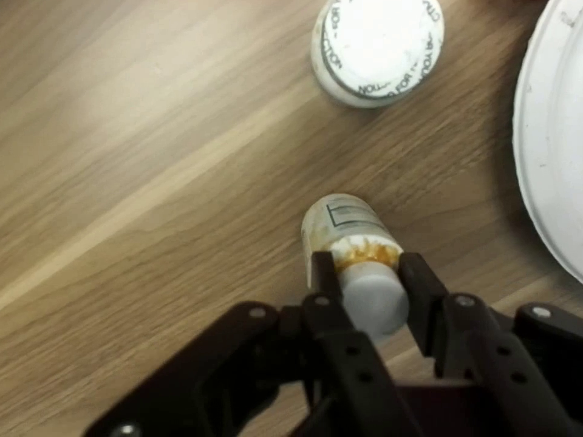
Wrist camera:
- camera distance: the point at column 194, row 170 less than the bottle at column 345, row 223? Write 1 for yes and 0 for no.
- 0
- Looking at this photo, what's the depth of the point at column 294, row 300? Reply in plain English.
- In camera coordinates, the point at column 294, row 300 has a depth of 10.2 inches.
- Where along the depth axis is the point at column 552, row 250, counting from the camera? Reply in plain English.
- In this image, the depth of the point at column 552, row 250 is roughly 9.0 inches.
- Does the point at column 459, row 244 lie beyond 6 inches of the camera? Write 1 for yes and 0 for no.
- 1
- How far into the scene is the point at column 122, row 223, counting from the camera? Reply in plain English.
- The point at column 122, row 223 has a depth from the camera of 9.9 inches.
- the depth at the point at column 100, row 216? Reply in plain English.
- The camera is separated from the point at column 100, row 216 by 9.9 inches.
